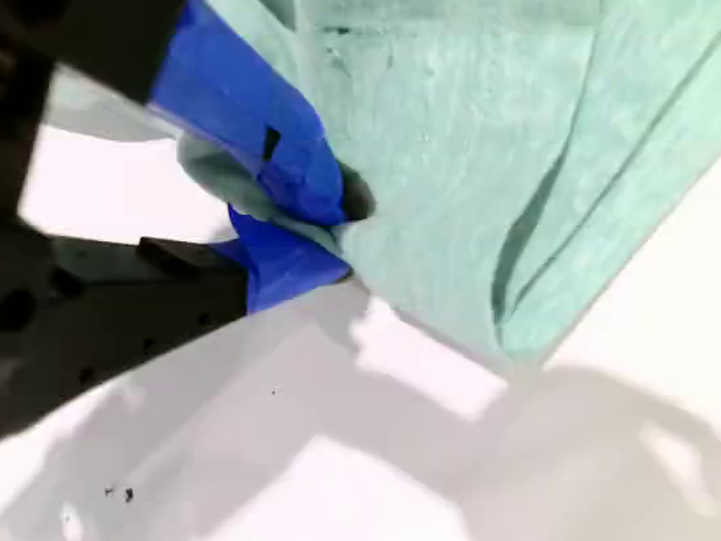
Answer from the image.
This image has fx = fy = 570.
pixel (365, 516) depth - 5.8 in
estimated depth of pixel (697, 332) - 4.5 in
pixel (530, 426) z-depth - 5.0 in
Euclidean distance pixel (530, 426) to pixel (606, 309) - 1.3 in
depth to pixel (108, 183) - 8.1 in
